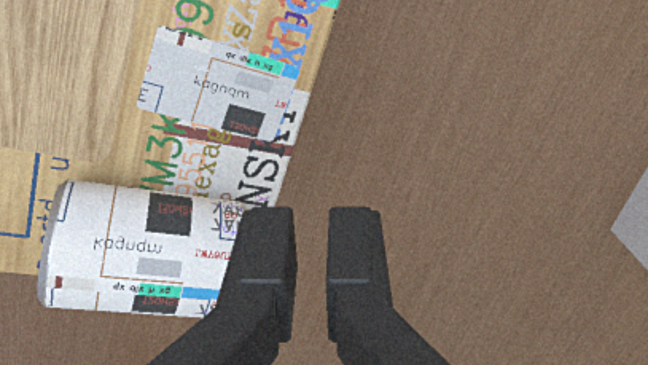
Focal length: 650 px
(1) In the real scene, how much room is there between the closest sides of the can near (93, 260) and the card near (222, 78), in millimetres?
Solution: Around 42 mm
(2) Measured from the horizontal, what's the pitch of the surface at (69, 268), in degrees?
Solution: Around 16 degrees
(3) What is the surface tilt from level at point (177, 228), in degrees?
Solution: Around 61 degrees
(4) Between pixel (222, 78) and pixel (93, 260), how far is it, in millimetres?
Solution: Around 126 mm
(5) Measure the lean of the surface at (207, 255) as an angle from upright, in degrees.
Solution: Around 51 degrees
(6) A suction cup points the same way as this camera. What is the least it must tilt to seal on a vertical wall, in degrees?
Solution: Around 56 degrees
